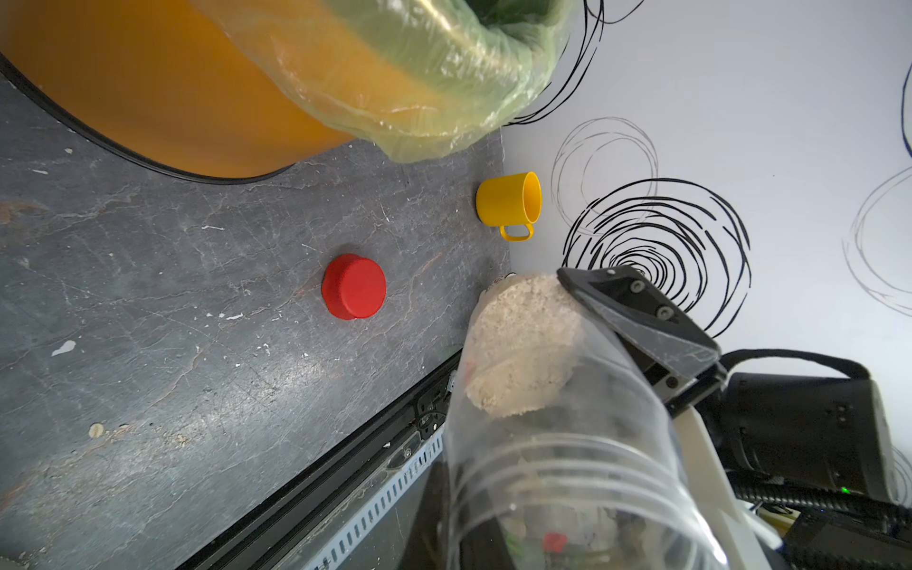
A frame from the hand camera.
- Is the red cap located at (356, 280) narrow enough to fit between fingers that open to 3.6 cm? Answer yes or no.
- No
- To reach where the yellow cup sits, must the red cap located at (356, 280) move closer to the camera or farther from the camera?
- Farther
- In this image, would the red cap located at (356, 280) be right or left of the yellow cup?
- Left
